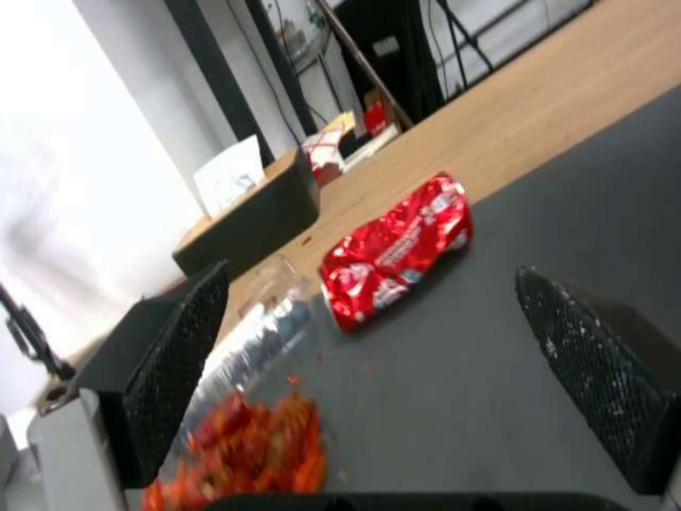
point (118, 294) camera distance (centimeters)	71.3
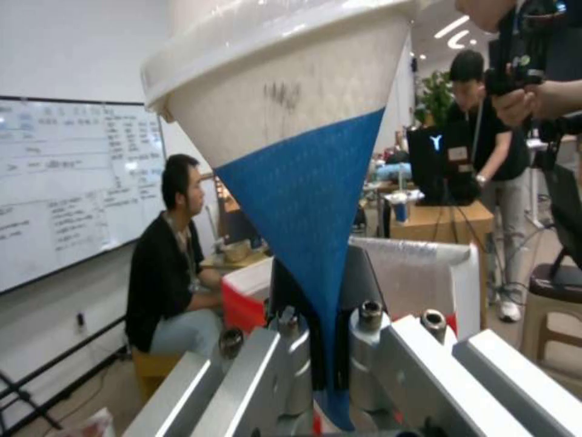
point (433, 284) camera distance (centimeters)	41.9
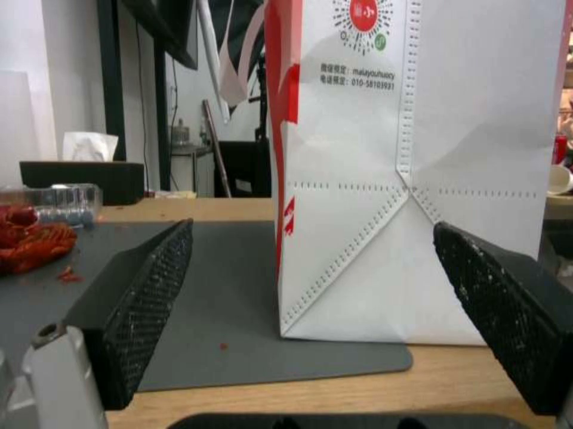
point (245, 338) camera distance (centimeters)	25.1
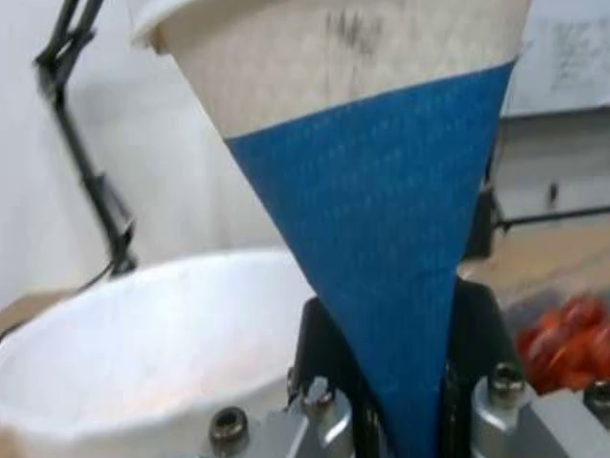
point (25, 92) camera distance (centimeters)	69.6
